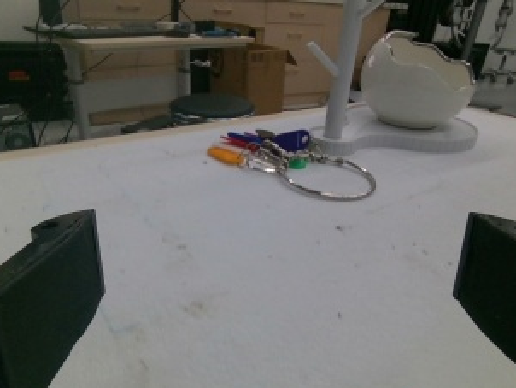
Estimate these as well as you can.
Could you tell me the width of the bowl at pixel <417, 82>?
about 12.4 cm
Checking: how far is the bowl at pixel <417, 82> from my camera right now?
about 41.2 cm
